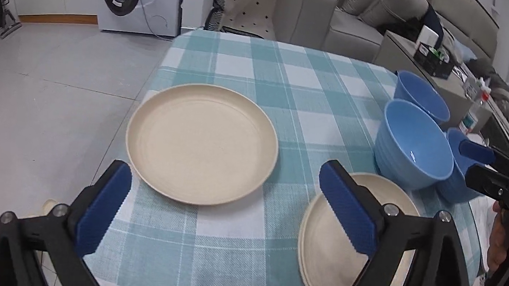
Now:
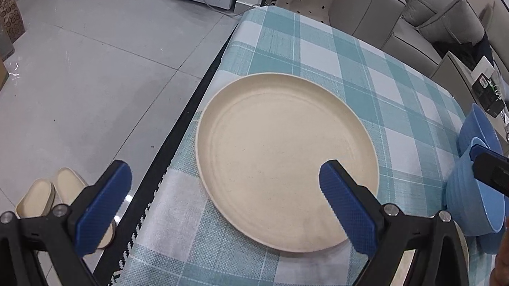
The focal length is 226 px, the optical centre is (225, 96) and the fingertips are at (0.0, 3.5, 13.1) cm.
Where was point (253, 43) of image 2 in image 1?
[175, 65]
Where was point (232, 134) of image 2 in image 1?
[155, 134]
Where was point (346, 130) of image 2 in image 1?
[250, 117]
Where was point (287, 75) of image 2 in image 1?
[196, 84]
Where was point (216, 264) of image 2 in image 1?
[150, 222]
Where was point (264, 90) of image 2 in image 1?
[179, 99]
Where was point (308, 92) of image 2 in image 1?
[215, 95]
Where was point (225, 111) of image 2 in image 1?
[149, 119]
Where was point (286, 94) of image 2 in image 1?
[196, 98]
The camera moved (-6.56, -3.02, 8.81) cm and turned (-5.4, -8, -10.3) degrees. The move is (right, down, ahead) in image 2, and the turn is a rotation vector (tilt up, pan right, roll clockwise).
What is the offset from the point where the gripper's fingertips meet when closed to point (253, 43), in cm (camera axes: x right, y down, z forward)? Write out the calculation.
In image 1: (175, 65)
Lens distortion: too large to triangulate
Estimated depth: about 34.5 cm
Right of the camera: about 4.4 cm
Down from the camera: about -8.3 cm
Offset = (right, down, depth) - fingertips = (4.4, -8.3, 34.5) - (0.0, 3.5, 13.1) = (4.4, -11.8, 21.4) cm
Would closing now pinch that exact spot? no
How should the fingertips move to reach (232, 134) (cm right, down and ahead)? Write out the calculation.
In image 1: (155, 134)
Lens distortion: too large to triangulate
Estimated depth: about 22.0 cm
Right of the camera = (x - centre x) * depth / focal length = (232 - 225) * 22.0 / 226 = 0.7 cm
Down from the camera = (y - centre y) * depth / focal length = (134 - 96) * 22.0 / 226 = 3.7 cm
Offset = (right, down, depth) - fingertips = (0.7, 3.7, 22.0) - (0.0, 3.5, 13.1) = (0.7, 0.2, 8.9) cm
Would closing now pinch that exact spot? no
